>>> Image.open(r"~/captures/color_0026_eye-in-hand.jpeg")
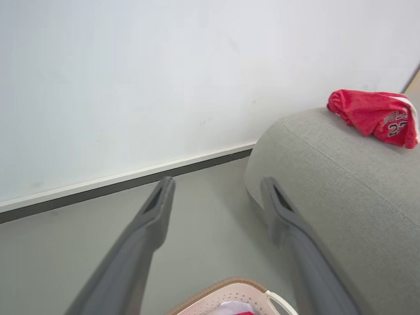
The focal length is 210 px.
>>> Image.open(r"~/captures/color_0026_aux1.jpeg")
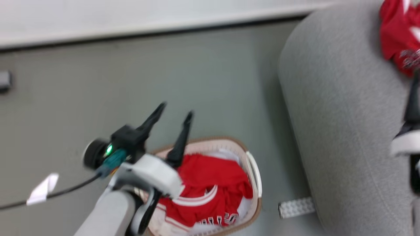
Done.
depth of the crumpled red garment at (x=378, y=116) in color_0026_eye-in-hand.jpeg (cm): 41.1
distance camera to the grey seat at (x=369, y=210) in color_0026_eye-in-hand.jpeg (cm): 36.1
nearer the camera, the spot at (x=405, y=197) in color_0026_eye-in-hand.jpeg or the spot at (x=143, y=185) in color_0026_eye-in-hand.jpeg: spot at (x=405, y=197) in color_0026_eye-in-hand.jpeg
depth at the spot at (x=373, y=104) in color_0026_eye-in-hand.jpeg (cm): 41.2
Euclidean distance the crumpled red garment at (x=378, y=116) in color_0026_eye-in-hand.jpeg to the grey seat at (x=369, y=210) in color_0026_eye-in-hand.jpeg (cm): 18.7
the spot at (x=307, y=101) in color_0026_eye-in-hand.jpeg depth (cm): 92.5
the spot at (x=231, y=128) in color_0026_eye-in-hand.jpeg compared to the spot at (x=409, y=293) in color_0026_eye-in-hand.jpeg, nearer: spot at (x=409, y=293) in color_0026_eye-in-hand.jpeg
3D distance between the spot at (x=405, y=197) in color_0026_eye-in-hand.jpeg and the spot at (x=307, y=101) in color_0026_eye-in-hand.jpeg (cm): 66.5
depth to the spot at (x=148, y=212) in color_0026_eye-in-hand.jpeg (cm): 8.5
